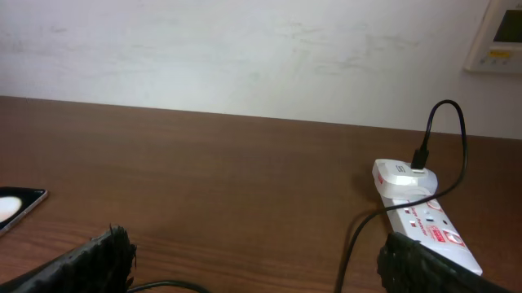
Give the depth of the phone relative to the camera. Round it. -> 35 cm.
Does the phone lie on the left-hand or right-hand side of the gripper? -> Left.
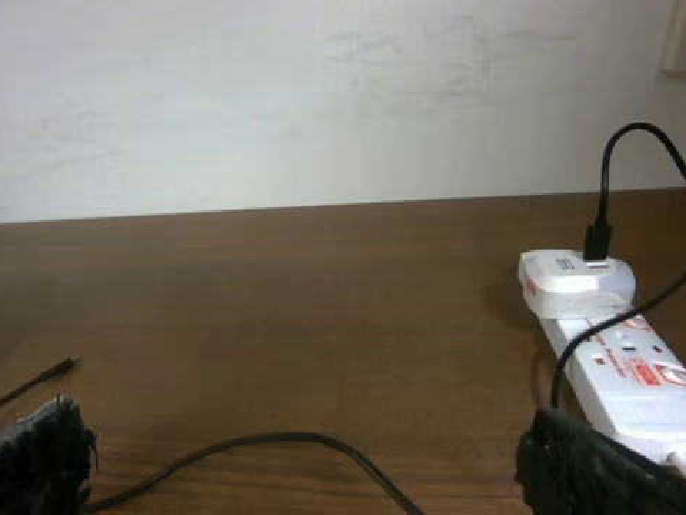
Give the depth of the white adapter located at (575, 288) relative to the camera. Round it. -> 33 cm.
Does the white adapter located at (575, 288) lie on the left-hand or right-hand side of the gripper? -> Right.
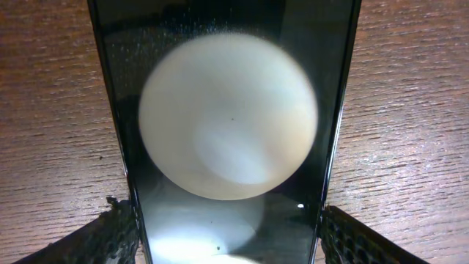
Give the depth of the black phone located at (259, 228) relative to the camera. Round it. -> 10 cm.
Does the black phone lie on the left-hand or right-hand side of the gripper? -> Right.
